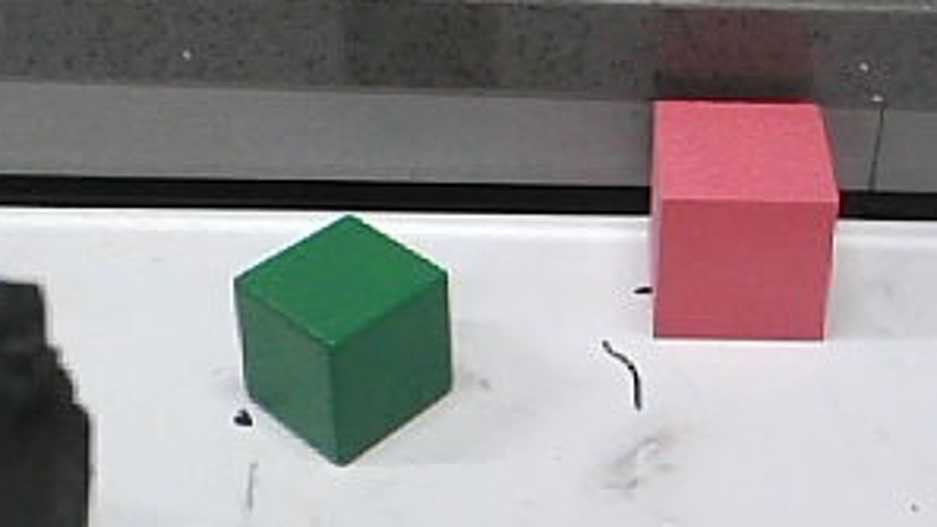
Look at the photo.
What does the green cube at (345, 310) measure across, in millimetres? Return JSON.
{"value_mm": 72}
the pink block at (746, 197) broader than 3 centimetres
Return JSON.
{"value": true}
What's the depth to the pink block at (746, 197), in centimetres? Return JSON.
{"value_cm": 50.1}
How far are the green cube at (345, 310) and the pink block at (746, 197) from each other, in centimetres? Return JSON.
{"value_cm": 13.2}
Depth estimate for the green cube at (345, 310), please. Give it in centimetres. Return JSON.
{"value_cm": 46.3}
